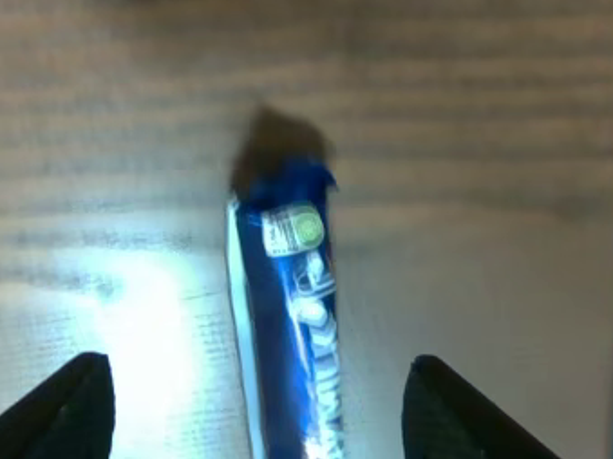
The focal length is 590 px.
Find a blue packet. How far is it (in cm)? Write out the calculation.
Pixel: (282, 284)
Edges: (240, 334), (337, 329)
Apparent size = √((337 - 240)² + (334 - 329)²) = 97 px
Actual size ≈ 3.1 cm
Distance = focal length · actual size / apparent size = 590 · 3.1 / 97 = 18.9 cm
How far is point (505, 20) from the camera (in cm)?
18.7
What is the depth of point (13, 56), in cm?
17.6
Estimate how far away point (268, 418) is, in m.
0.185
